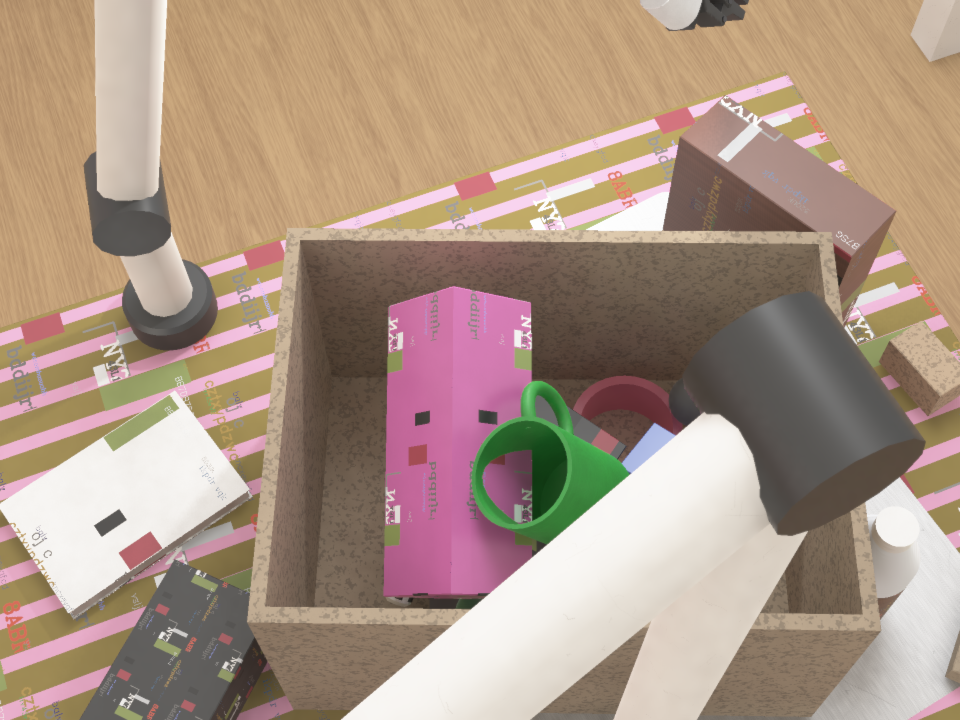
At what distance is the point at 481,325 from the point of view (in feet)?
3.047

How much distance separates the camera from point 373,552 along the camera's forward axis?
1.117m

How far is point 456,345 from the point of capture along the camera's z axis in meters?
0.912

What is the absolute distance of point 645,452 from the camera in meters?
1.040

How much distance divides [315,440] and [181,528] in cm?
13.5

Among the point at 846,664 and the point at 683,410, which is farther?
the point at 683,410

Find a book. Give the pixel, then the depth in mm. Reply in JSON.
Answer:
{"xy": [124, 503], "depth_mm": 1127}

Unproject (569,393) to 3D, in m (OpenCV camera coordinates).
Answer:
(0.078, 0.029, 1.184)

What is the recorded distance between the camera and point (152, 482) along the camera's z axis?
1.136m

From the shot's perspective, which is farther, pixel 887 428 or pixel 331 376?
pixel 331 376

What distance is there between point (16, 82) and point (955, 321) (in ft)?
4.860

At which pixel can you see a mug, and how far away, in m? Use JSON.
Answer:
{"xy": [548, 467], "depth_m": 0.969}

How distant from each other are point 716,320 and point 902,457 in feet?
2.238

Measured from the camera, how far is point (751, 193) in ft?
3.440

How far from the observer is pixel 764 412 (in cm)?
41.4

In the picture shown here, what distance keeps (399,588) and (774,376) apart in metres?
0.546

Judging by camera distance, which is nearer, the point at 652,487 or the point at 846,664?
the point at 652,487

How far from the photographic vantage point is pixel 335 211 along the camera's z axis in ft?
6.710

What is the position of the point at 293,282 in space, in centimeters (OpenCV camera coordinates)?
(-13.5, -5.6, 98.7)
